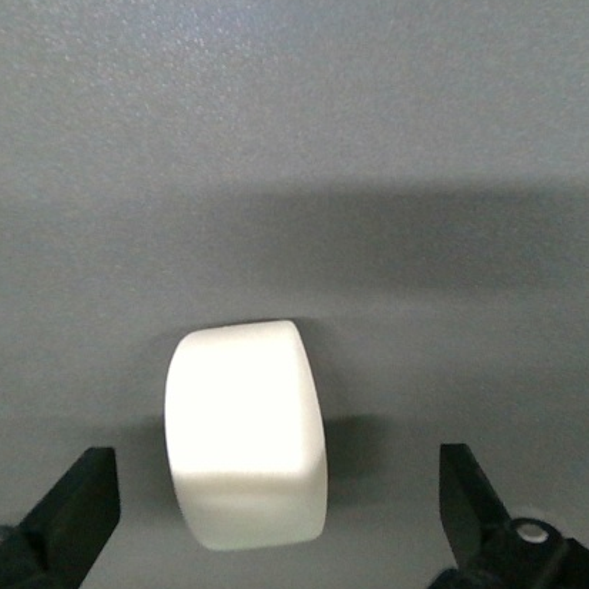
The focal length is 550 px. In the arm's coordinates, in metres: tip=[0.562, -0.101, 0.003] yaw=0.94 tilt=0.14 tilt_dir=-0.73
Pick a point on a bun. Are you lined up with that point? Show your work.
Bun: at (247, 454)
Where the gripper would land: (280, 481)
Offset right in the image ≈ -0.005 m
Offset up in the image ≈ 0.024 m
Image right, in the arm's axes = (cos(yaw), sin(yaw)) = (cos(0.94), sin(0.94)) = (0.590, 0.808)
Image up, in the arm's axes = (-sin(yaw), cos(yaw)) = (-0.808, 0.590)
Move = offset right × image right + offset up × image up = -0.005 × (0.590, 0.808) + 0.024 × (-0.808, 0.590) = (-0.022, 0.010) m
Target = tip + move = (0.562, -0.101) + (-0.022, 0.010) = (0.540, -0.091) m
Length of the move = √((-0.022)² + 0.010²) = 0.024 m
Lined up (within 0.02 m)? 0.024 ≥ 0.02, so no
